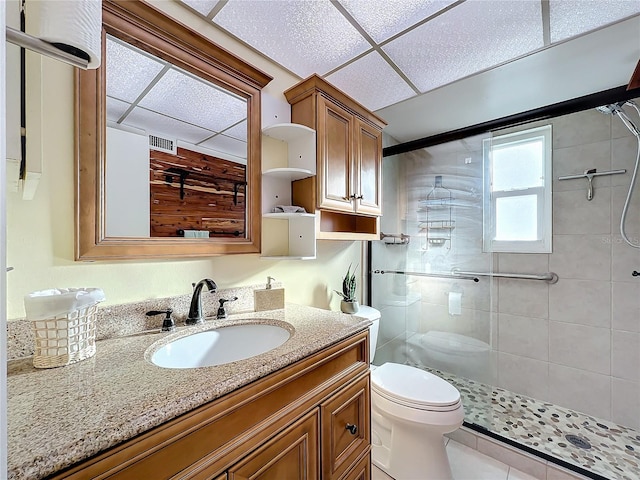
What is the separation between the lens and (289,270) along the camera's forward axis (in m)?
1.50

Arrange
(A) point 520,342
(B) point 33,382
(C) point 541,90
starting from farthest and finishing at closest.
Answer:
1. (A) point 520,342
2. (C) point 541,90
3. (B) point 33,382

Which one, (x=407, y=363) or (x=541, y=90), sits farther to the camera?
(x=407, y=363)

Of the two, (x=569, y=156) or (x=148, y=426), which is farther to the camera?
(x=569, y=156)

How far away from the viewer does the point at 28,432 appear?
45 cm

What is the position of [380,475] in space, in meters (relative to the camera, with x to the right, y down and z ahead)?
(0.32, 1.26, 1.45)

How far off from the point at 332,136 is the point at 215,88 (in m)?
0.59

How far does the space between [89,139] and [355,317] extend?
1.12 m

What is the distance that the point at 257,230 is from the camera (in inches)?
50.7

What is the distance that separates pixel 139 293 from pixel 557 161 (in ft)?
8.82

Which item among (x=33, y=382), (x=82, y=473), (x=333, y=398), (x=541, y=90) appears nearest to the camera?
(x=82, y=473)

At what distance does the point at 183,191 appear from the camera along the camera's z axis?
42.2 inches

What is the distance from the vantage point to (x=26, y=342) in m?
0.75

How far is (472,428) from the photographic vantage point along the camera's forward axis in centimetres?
167

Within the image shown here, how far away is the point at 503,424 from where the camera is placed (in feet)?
5.71

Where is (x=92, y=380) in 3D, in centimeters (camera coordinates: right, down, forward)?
(-52, 32, 62)

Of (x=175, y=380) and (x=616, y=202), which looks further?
(x=616, y=202)

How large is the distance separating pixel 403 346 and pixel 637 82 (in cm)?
209

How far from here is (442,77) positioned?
1.54m

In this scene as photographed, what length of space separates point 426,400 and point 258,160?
1409 mm

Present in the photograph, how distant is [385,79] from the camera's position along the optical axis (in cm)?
157

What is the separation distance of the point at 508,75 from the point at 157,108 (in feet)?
5.85

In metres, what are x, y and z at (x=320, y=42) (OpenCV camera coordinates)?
(0.00, -0.94, 1.29)
